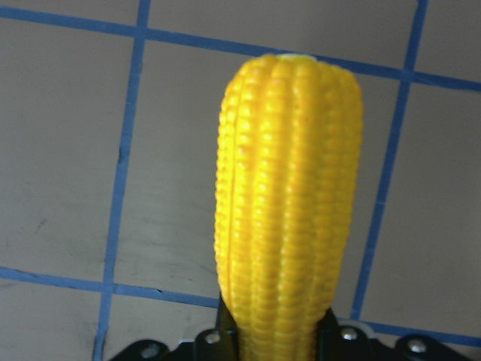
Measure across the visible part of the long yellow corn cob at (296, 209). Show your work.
Real span ≈ 4.6 cm
Edge pixels: (216, 205), (351, 212)
Span in pixels = √((351 − 216)² + (212 − 205)²) = 135 px
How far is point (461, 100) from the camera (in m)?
0.311
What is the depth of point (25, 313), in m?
0.334
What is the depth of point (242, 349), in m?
0.129
